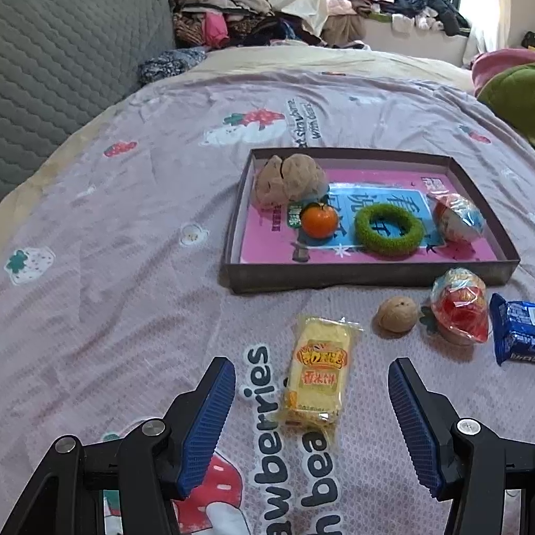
Operator: the yellow snack pack at column 320, row 361, width
I need it in cm.
Robot: 4.0 centimetres
